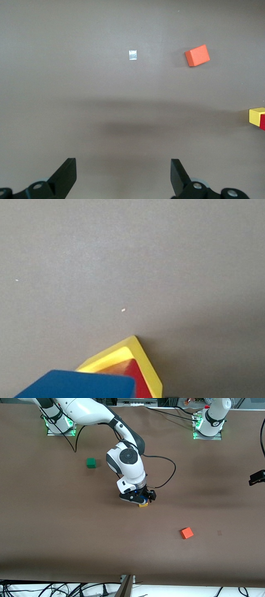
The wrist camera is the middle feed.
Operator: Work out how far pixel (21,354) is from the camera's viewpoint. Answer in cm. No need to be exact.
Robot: Depth: 28 centimeters.
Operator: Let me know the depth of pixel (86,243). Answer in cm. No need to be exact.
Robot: 27 centimeters from the camera.
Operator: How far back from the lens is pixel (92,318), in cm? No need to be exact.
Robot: Looks like 27 centimeters.
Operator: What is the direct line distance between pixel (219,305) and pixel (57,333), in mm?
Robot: It comes to 140 millimeters.
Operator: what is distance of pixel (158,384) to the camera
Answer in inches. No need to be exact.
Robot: Close to 10 inches.
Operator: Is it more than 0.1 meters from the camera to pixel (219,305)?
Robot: yes
